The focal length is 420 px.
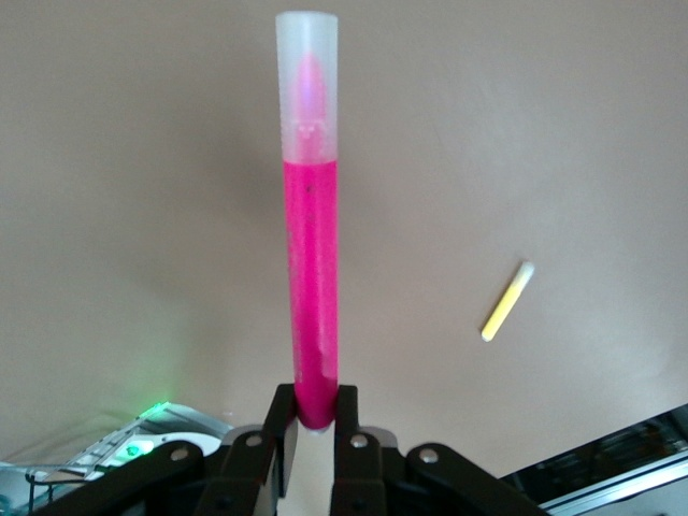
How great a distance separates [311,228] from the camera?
10.8 centimetres

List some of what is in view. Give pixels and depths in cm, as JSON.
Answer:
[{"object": "magenta pen", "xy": [313, 269], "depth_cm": 11.3}]

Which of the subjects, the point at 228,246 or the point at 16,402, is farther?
the point at 16,402

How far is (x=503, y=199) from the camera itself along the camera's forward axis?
1.444ft

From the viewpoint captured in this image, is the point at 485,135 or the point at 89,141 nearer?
the point at 89,141

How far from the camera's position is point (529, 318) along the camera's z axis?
1.926 feet

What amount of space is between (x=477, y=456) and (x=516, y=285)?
0.521 meters

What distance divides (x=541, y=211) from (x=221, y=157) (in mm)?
341

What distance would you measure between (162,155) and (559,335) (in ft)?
1.942

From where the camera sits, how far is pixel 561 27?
33.5 cm

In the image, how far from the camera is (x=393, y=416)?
702 millimetres

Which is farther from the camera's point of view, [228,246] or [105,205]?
[228,246]

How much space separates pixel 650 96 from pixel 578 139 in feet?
0.232

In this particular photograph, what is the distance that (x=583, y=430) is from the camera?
0.888 metres

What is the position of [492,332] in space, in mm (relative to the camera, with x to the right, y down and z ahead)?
(204, 102, 580)

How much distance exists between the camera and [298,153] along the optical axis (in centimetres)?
10.2

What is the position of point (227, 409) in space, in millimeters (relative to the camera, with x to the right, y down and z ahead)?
(-174, 218, 604)

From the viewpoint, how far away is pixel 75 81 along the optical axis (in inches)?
11.82
